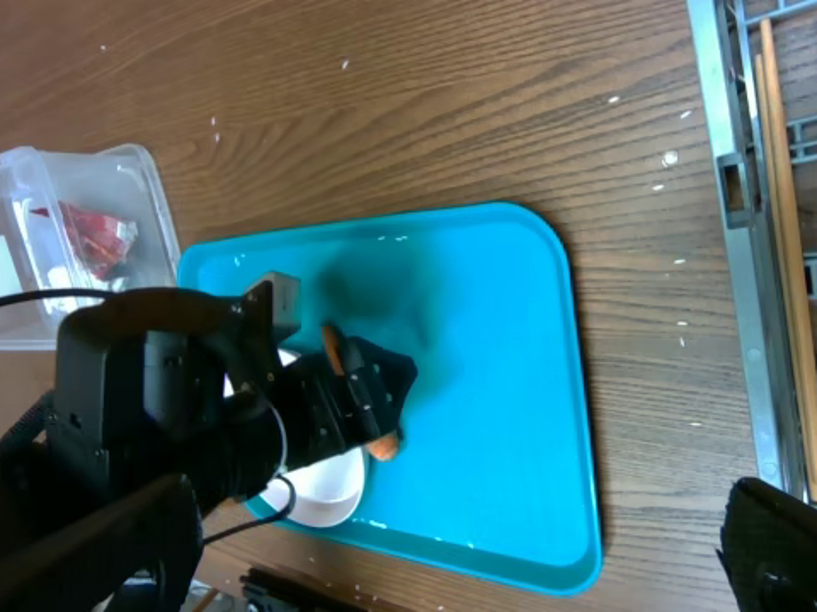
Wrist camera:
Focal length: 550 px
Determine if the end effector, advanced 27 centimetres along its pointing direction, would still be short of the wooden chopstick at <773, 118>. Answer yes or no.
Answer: no
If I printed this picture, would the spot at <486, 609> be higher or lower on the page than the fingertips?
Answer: lower
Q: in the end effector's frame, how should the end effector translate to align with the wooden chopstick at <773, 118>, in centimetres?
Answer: right: 14.9 centimetres / up: 4.3 centimetres
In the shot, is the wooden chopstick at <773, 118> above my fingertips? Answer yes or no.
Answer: yes
